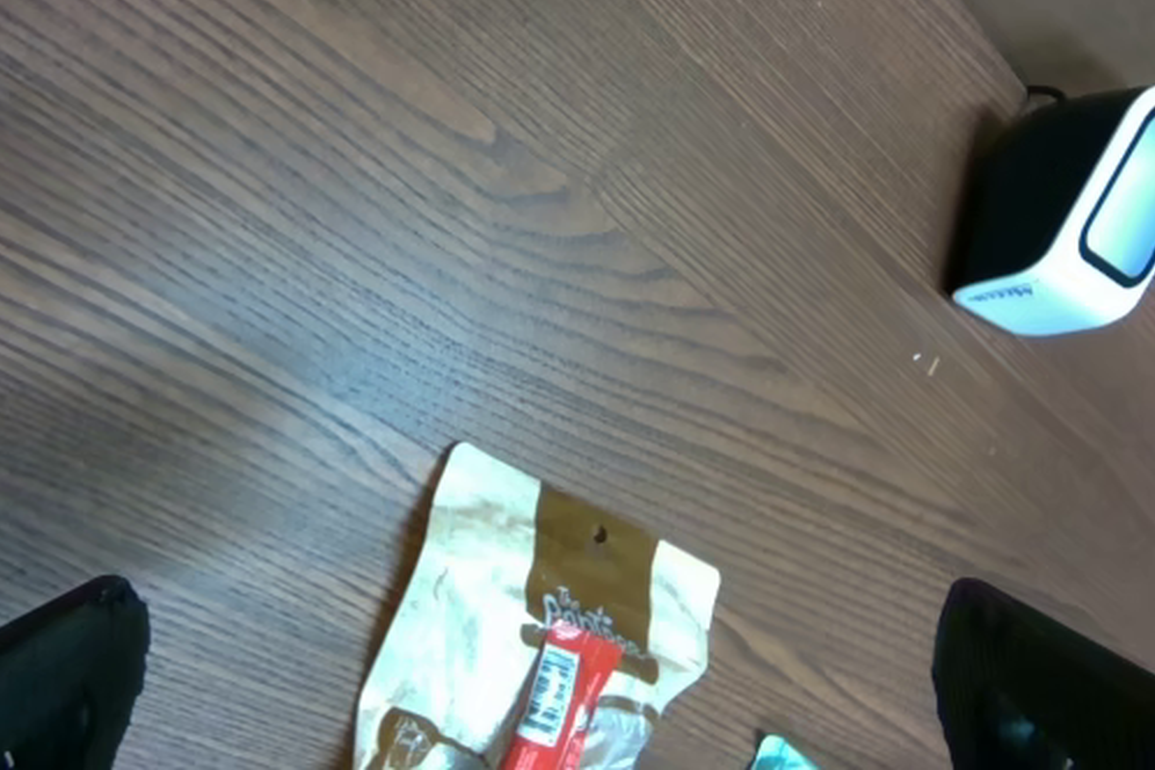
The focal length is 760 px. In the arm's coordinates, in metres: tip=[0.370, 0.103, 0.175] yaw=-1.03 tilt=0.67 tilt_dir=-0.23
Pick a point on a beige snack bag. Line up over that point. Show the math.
Beige snack bag: pixel (536, 560)
Spot straight below the gripper: (266, 449)
Error right in the image ≈ 0.097 m
Error up in the image ≈ -0.044 m
Image right, in the arm's axes = (cos(yaw), sin(yaw)) = (cos(-1.03), sin(-1.03)) = (0.515, -0.857)
Image up, in the arm's axes = (-sin(yaw), cos(yaw)) = (0.857, 0.515)
Move = error right * image right + error up * image up = 0.097 * (0.515, -0.857) + (-0.044) * (0.857, 0.515) = (0.012, -0.106) m
Goal = tip + move = (0.370, 0.103) + (0.012, -0.106) = (0.382, -0.003) m
Distance to move = sqrt(0.012^2 + (-0.106)^2) = 0.107 m
Lined up to begin with (within 0.02 m)? 0.107 >= 0.02, so no
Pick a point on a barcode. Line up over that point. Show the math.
Barcode: pixel (541, 724)
Spot straight below the gripper: (266, 449)
Error right in the image ≈ 0.089 m
Error up in the image ≈ -0.099 m
Image right, in the arm's axes = (cos(yaw), sin(yaw)) = (cos(-1.03), sin(-1.03)) = (0.515, -0.857)
Image up, in the arm's axes = (-sin(yaw), cos(yaw)) = (0.857, 0.515)
Move = error right * image right + error up * image up = 0.089 * (0.515, -0.857) + (-0.099) * (0.857, 0.515) = (-0.039, -0.127) m
Goal = tip + move = (0.370, 0.103) + (-0.039, -0.127) = (0.331, -0.024) m
Distance to move = sqrt((-0.039)^2 + (-0.127)^2) = 0.133 m
Lined up to begin with (within 0.02 m)? 0.133 >= 0.02, so no
